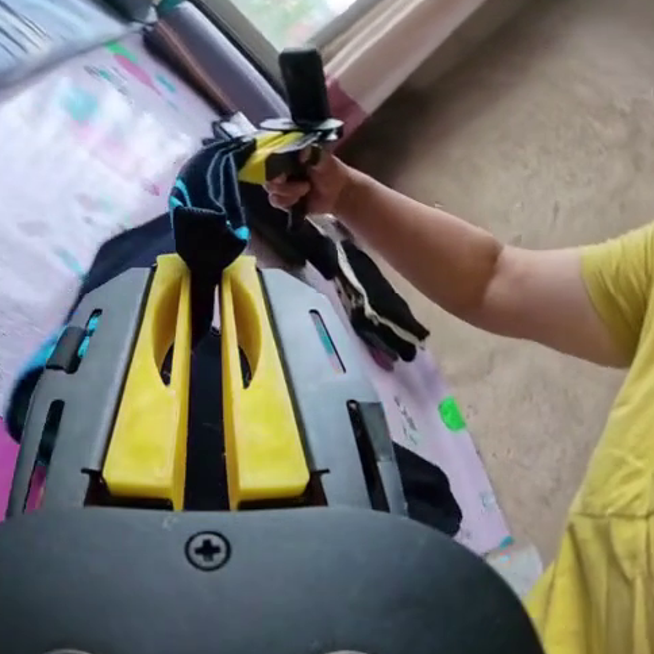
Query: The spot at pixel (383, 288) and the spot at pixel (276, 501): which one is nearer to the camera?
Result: spot at pixel (276, 501)
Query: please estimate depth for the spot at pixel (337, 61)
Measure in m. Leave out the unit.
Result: 1.9
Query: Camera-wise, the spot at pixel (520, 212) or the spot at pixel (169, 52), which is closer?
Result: spot at pixel (169, 52)
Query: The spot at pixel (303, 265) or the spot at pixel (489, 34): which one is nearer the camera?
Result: spot at pixel (303, 265)
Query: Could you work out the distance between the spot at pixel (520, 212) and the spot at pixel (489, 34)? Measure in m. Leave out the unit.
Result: 1.6
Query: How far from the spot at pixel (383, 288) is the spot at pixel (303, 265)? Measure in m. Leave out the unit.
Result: 0.4
